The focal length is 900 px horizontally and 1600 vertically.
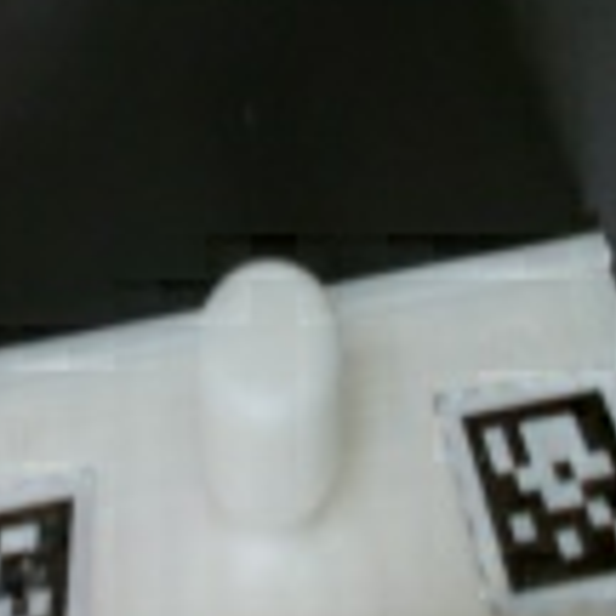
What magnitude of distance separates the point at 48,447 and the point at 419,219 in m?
0.061

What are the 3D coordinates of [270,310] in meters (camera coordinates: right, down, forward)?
(-0.005, 0.000, 0.115)

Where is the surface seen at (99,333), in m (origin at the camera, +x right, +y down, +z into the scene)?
(-0.034, 0.002, 0.143)

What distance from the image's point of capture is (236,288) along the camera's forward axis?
0.116 m

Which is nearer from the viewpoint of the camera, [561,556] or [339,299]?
[561,556]

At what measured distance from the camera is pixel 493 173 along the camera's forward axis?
14.5 cm

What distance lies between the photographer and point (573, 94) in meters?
0.143

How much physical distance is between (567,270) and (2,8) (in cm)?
9.0

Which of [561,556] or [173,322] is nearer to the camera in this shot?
[561,556]

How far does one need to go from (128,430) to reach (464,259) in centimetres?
5.7

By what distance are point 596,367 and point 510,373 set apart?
1.2cm

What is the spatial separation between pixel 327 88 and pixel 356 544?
0.127ft

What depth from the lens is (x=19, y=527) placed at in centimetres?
12.4

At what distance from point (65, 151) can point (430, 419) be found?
0.058 metres

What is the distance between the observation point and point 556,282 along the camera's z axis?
0.147 metres

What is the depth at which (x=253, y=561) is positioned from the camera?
0.396 ft

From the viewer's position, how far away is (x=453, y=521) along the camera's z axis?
124 mm

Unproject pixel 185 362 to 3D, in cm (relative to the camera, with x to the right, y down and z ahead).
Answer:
(-1.9, 0.5, 13.9)

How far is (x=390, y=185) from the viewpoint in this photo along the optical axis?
0.143m

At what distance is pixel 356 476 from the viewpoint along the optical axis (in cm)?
12.8
